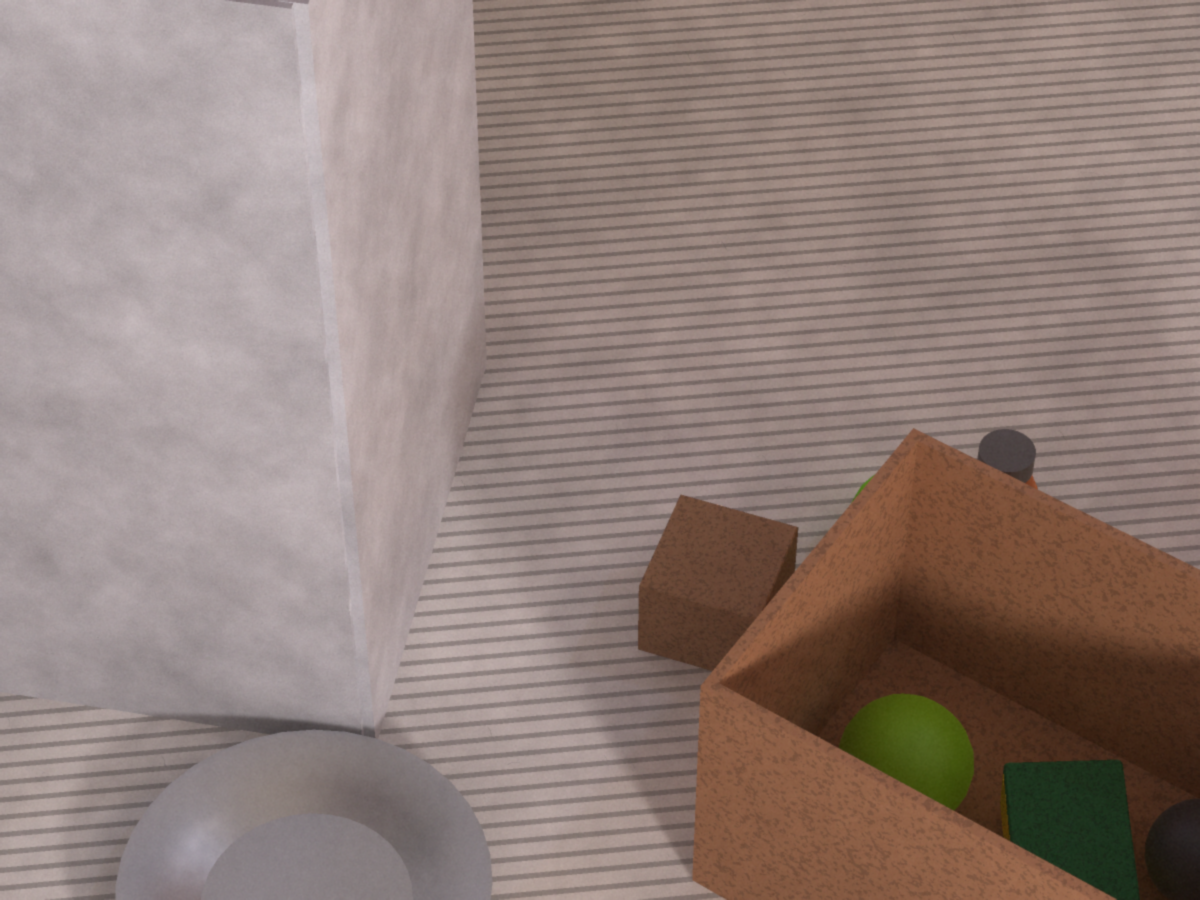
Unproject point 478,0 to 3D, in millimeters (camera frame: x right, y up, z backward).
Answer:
(-81, 300, -2078)

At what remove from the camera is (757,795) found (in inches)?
60.23

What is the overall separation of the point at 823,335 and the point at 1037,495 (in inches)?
12.98

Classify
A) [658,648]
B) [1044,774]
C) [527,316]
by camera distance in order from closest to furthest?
[1044,774] → [658,648] → [527,316]

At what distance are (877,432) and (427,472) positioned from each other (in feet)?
0.925

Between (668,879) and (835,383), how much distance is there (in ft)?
1.195

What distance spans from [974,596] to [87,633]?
47.1 cm

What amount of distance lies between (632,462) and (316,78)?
540 mm

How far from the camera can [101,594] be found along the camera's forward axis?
161.7cm

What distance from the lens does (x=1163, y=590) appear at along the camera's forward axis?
61.38 inches

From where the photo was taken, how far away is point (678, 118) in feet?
6.571

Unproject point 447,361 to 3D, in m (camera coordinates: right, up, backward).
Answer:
(-0.085, 0.049, -1.728)

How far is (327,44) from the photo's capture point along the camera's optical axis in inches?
52.28

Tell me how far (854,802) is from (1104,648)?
0.678 feet

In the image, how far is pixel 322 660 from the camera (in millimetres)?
1624

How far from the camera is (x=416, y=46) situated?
1.517m

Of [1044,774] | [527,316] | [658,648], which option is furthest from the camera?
[527,316]

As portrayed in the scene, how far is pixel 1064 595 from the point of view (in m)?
1.609

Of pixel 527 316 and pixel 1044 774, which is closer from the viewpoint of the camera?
pixel 1044 774

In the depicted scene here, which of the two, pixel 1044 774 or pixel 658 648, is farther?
pixel 658 648

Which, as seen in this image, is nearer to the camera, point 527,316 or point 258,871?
point 258,871

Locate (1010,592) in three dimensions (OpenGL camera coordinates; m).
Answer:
(0.216, -0.075, -1.634)

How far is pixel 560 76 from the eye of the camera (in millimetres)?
2029
